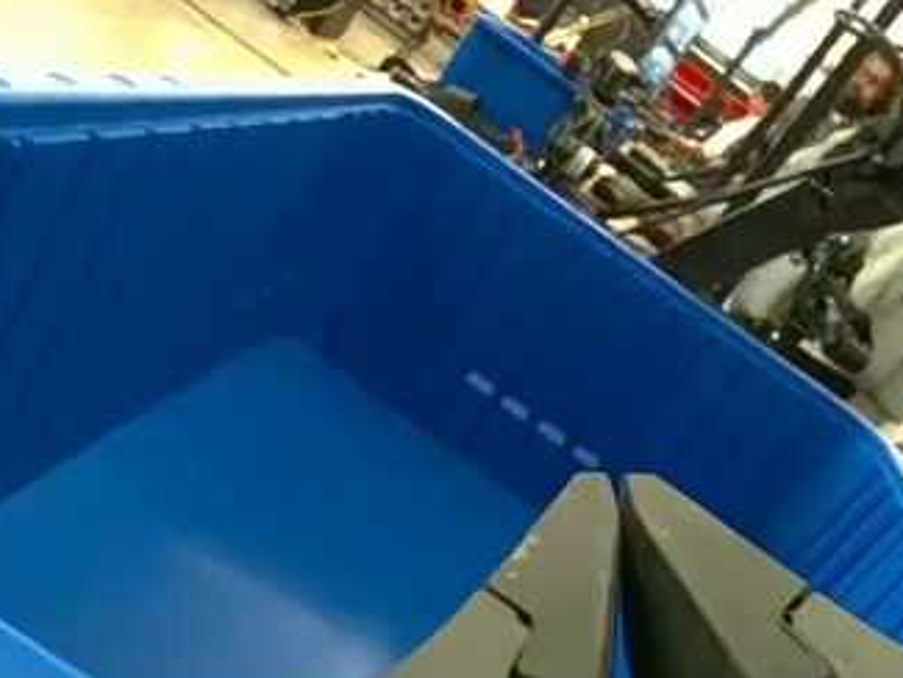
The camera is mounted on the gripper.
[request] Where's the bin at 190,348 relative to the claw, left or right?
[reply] The answer is left.
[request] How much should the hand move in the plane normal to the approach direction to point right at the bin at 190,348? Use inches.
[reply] Move the gripper 8.4 in to the left and 4.2 in down.
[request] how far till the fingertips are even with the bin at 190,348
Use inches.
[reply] Roughly 14.9 in ahead of the tips.
